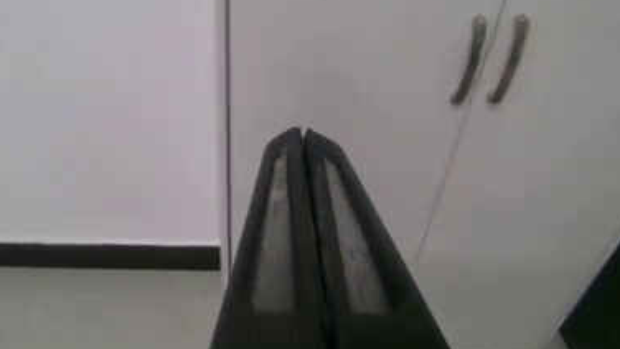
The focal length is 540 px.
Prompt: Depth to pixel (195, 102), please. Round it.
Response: 30 inches

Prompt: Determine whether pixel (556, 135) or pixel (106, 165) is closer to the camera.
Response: Pixel (556, 135)

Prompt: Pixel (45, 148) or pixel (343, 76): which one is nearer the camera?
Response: Pixel (343, 76)

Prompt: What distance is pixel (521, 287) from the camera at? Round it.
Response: 28 inches

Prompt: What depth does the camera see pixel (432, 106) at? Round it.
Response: 20 inches

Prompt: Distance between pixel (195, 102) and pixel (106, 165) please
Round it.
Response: 7 inches

